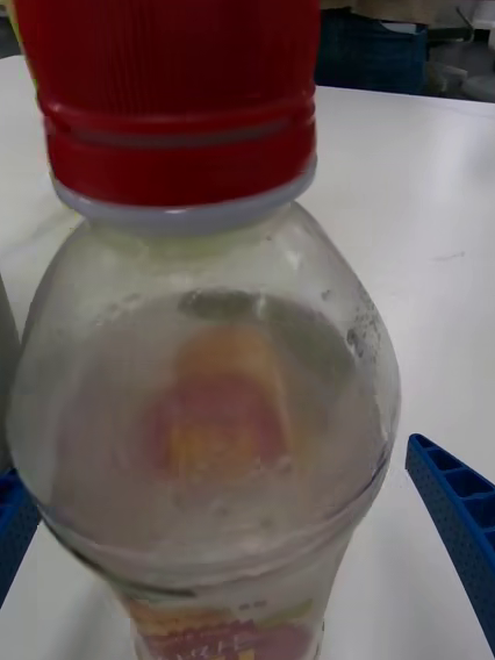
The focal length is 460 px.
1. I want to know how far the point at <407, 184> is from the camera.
approx. 46.8 centimeters
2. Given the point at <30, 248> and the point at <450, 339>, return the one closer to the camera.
the point at <450, 339>
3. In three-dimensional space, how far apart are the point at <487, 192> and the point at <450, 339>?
approx. 23.8 centimeters
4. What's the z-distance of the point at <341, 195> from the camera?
approx. 44.9 centimeters
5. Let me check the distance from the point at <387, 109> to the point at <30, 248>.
approx. 54.0 centimeters
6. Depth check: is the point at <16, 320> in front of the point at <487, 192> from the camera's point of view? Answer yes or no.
yes
